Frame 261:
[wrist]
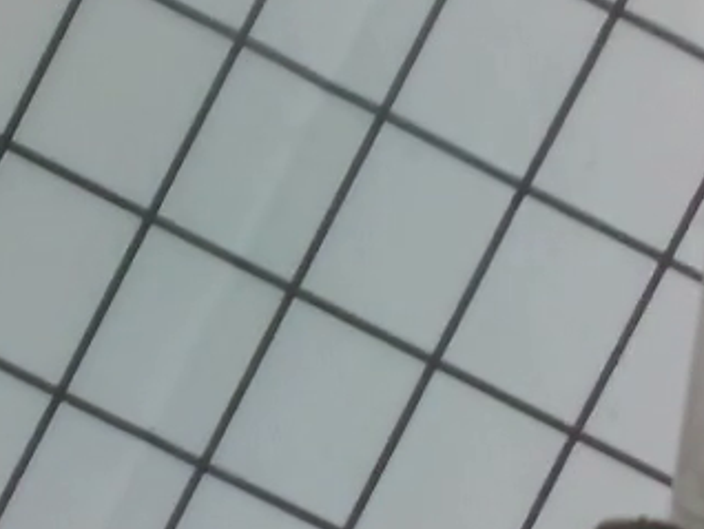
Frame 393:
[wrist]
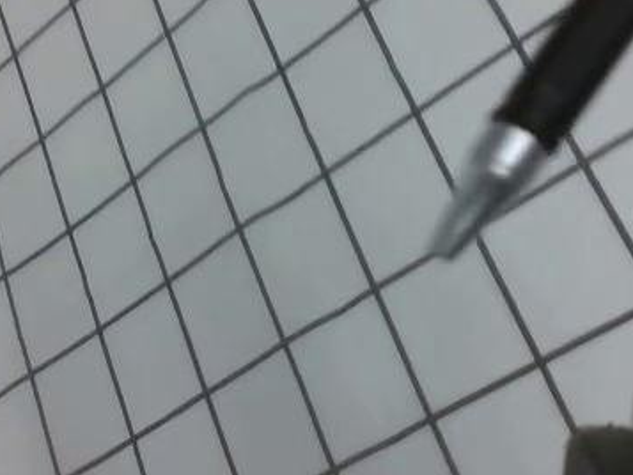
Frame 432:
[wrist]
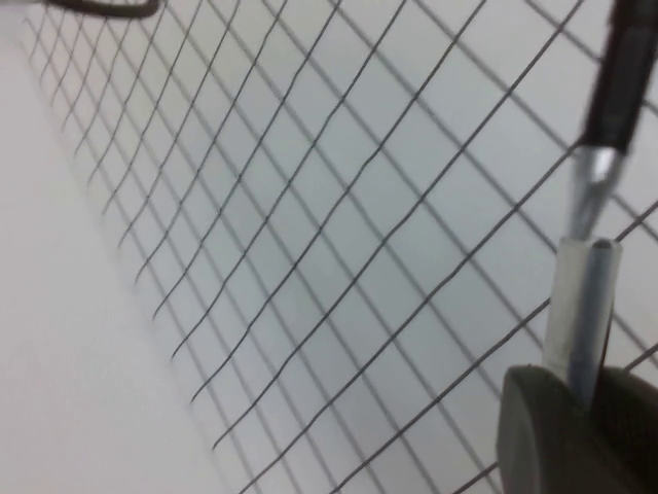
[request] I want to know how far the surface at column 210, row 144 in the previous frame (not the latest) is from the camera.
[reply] ~18.9 inches.
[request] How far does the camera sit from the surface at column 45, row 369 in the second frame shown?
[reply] ~20.3 inches.
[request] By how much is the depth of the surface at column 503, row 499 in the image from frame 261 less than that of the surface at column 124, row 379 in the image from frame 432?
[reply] 11.8 inches.
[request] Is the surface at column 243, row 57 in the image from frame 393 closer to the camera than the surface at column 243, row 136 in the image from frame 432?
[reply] Yep.
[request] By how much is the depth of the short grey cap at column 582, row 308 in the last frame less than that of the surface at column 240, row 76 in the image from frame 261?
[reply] 8.1 inches.
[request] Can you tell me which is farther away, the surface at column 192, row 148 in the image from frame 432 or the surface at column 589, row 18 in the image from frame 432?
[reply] The surface at column 192, row 148 in the image from frame 432.
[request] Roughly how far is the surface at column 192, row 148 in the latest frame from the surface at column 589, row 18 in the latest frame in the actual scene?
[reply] ~16.1 inches.
